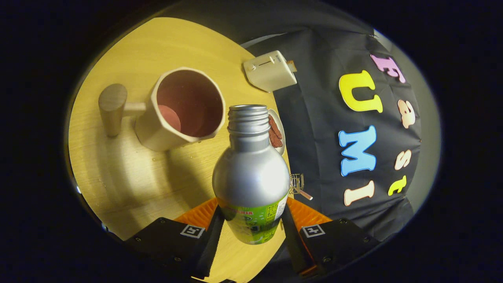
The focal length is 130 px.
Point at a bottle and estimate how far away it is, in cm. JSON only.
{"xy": [250, 181], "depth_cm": 8.0}
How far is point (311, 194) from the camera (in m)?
0.761
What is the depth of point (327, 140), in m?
0.680
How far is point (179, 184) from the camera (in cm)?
18.6
